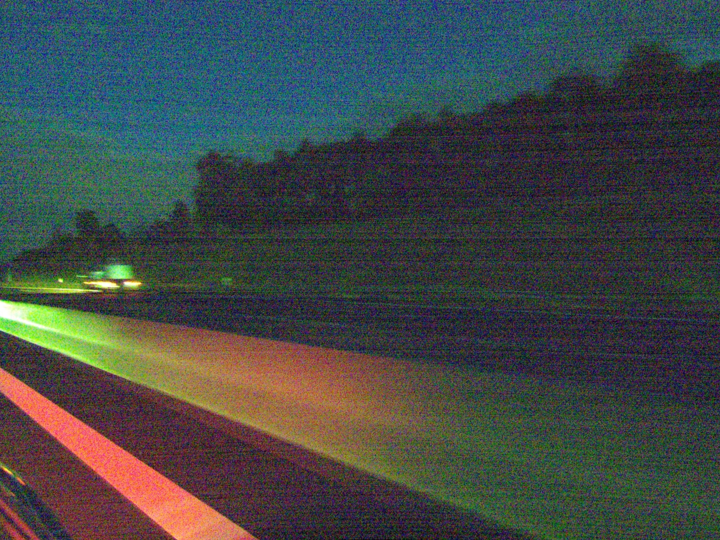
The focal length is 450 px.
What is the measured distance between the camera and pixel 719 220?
73.6 feet

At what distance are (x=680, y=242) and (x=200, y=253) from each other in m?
55.0

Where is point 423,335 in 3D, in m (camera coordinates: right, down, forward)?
(1.59, 1.58, 11.18)

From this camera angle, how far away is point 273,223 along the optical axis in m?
76.3

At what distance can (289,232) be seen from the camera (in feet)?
206

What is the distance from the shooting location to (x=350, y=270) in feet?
119

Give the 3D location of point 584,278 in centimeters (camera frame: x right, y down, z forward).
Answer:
(1149, 42, 2253)

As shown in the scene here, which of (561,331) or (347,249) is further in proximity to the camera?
(347,249)

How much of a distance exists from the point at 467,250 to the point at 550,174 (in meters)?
34.3

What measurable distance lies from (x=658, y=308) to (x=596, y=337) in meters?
9.16

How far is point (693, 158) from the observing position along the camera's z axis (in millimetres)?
37095

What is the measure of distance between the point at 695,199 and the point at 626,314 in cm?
1525

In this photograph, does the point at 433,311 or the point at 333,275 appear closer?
the point at 433,311

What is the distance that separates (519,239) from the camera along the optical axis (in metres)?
29.4

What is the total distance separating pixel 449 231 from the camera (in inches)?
1394

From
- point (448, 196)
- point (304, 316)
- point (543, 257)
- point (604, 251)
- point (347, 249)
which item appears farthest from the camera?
point (448, 196)

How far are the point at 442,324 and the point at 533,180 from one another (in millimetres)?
41739

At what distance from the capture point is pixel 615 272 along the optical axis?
2181 cm

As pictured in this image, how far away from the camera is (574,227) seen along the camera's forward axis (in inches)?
1088

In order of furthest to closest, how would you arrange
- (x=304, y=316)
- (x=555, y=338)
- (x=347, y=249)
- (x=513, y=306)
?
(x=347, y=249) → (x=513, y=306) → (x=304, y=316) → (x=555, y=338)

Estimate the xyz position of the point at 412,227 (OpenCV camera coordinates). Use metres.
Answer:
(4.73, -3.70, 39.90)

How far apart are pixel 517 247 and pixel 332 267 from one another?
637 inches

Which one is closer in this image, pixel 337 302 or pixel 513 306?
pixel 513 306
